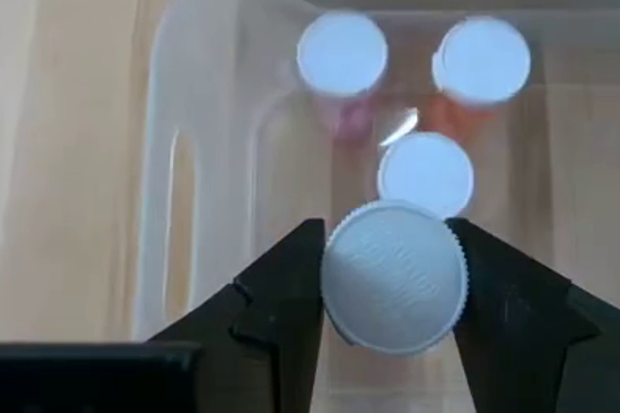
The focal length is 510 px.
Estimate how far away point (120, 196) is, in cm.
20.9
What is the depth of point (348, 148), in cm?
21.0
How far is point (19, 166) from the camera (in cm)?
21.2
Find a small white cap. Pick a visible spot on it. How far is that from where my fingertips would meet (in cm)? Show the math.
Where the fingertips would meet: pixel (391, 244), depth: about 11.0 cm
Small white cap: pixel (392, 267), depth: about 9.0 cm
Ahead = object depth - fingertip depth = 9.0 - 11.0 = -2.0 cm
Right of the fingertips: about -0.2 cm
Down from the fingertips: about 0.1 cm
Straight-line distance = sqrt(ahead^2 + right^2 + down^2) = sqrt((-2.0)^2 + (-0.2)^2 + 0.1^2) = 2.0 cm
